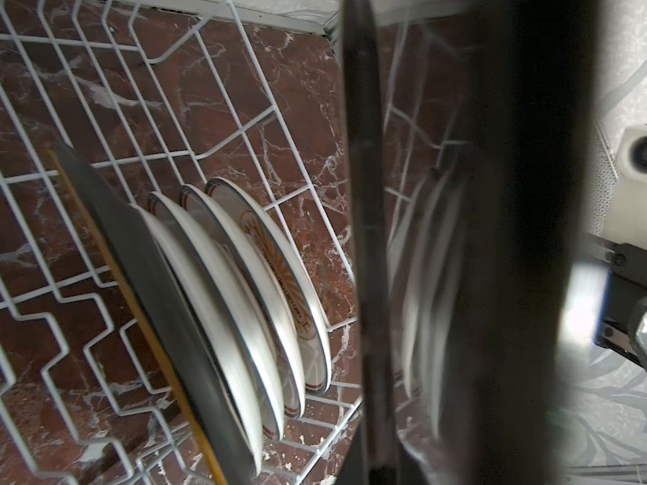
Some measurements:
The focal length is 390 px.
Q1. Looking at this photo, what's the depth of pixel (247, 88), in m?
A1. 0.566 metres.

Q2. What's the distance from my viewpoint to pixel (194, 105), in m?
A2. 0.500 metres.

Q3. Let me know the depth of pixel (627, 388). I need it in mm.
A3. 670 millimetres.

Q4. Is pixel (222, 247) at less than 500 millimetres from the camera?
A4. Yes.

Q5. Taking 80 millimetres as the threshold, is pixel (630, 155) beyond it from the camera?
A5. Yes.

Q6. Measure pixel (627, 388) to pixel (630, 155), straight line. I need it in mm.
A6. 688 millimetres.

